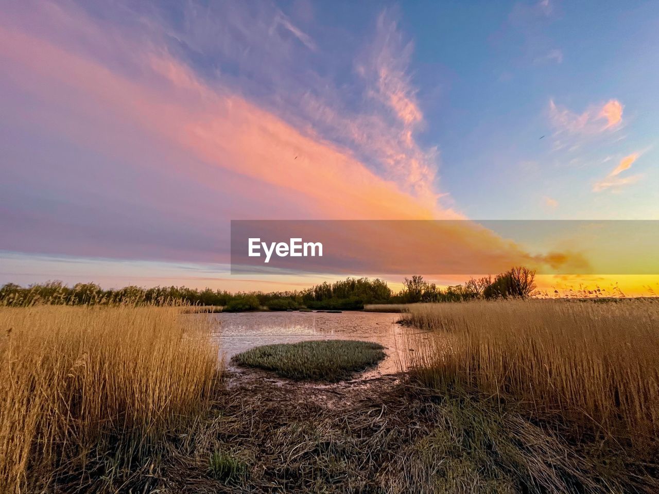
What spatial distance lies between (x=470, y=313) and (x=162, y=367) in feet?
23.3

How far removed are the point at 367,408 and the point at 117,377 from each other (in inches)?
141

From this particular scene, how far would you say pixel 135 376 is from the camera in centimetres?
394

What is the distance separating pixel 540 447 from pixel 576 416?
1.03m

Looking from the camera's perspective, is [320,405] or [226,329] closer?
[320,405]

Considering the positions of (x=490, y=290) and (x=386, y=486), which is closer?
(x=386, y=486)

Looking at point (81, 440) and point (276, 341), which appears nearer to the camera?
point (81, 440)

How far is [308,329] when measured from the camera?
556 inches

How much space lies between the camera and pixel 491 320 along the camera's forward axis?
6668mm

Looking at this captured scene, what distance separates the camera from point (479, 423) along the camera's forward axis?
4.30 meters

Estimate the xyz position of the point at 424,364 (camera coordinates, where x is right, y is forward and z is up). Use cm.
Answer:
(188, 602, -232)

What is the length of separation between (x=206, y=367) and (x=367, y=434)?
10.1 ft

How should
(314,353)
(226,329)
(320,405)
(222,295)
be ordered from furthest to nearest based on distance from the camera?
(222,295), (226,329), (314,353), (320,405)

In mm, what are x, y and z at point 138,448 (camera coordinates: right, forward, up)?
(-2281, 3625, -2404)

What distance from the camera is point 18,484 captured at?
266 centimetres

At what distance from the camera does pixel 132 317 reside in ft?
16.0

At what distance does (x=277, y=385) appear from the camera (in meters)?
5.96

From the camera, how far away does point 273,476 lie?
3.38m

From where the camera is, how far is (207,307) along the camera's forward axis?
6098 millimetres

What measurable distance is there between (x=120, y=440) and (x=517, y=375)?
597 cm

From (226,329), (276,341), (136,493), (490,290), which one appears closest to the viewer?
(136,493)

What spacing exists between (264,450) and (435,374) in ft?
11.2

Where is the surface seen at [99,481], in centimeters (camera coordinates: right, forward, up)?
(-236, 311, -241)
